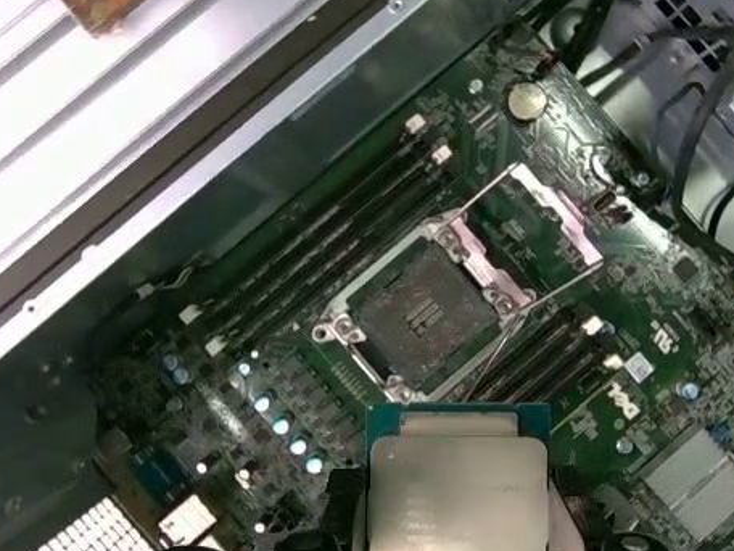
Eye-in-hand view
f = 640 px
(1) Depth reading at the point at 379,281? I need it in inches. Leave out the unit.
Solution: 13.1
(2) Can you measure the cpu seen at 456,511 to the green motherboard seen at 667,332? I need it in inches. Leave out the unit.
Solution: 8.8
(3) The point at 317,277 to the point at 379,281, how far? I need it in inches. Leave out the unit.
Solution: 1.3
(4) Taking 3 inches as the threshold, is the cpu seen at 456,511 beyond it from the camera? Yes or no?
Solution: Yes
